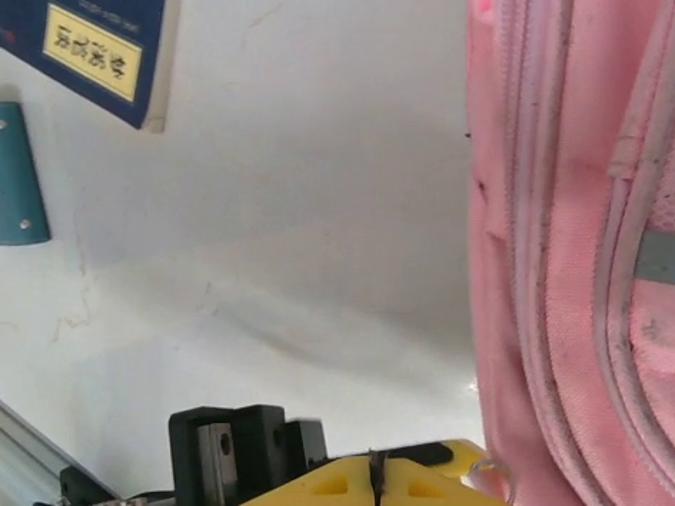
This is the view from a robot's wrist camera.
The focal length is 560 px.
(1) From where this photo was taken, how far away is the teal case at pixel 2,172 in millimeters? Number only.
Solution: 436
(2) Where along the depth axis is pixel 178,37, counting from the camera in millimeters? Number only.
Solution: 315
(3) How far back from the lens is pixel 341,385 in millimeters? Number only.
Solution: 293
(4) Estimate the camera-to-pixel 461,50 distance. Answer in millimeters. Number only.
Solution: 219
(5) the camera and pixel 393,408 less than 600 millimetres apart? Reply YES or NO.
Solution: YES
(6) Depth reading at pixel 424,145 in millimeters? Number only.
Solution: 237
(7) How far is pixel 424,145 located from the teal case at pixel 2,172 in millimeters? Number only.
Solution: 348
